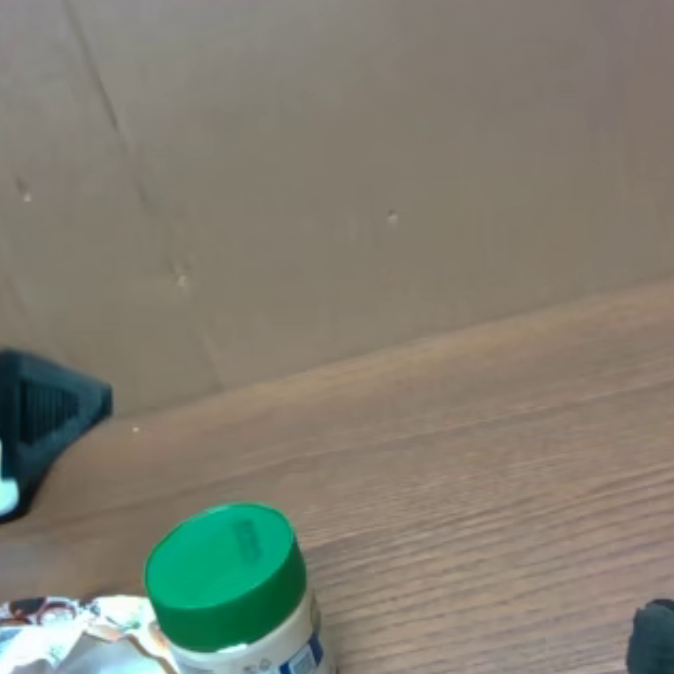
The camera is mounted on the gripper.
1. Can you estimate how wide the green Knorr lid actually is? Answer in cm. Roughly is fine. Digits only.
6
